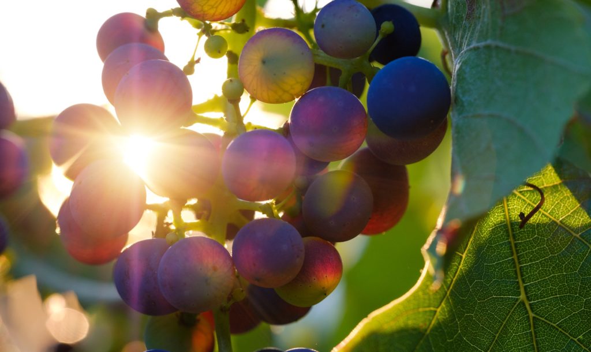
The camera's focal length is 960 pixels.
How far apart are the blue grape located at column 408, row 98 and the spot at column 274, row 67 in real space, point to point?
Somewhere around 2.4 centimeters.
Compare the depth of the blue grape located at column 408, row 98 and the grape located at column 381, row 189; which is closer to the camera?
Closer: the blue grape
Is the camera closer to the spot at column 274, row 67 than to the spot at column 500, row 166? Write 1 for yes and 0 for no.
0
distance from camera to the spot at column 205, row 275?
Depth: 15.9 centimeters.
